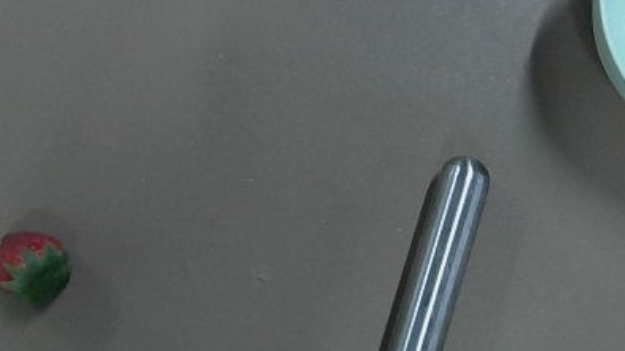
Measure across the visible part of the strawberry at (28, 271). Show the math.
Physical size ≈ 2.8 cm
Opposite edges: (18, 295), (46, 235)
Apparent size = √((46 − 18)² + (295 − 235)²) = 66 px
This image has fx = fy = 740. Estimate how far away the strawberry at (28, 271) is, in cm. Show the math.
Depth = focal length × physical size / apparent size = 740 × 2.8 / 66 = 31.4 cm
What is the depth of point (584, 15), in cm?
36.7
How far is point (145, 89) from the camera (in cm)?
35.7
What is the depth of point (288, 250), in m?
0.353
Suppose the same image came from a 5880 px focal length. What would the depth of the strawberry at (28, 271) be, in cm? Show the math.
Depth = focal length × physical size / apparent size = 5880 × 2.8 / 66 = 249.5 cm
